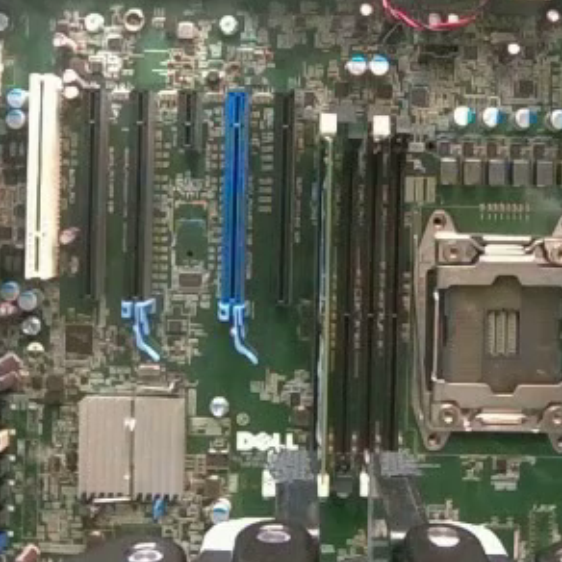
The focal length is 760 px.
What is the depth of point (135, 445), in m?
0.325
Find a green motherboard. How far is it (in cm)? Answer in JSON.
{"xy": [189, 49], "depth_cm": 33.4}
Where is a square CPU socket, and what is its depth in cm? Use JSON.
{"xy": [503, 332], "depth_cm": 33.0}
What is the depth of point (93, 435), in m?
0.322
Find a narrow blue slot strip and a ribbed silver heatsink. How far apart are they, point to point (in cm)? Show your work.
Narrow blue slot strip: pixel (231, 204), depth ~ 32.4 cm
Ribbed silver heatsink: pixel (131, 443), depth ~ 32.7 cm
Offset in the image plane ~ 11.2 cm
Depth offset = 32.7 - 32.4 = 0.3 cm
Total distance = sqrt(offset in the image plane**2 + depth offset**2) = sqrt(11.2**2 + 0.3**2) = 11.2 cm
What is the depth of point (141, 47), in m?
0.334
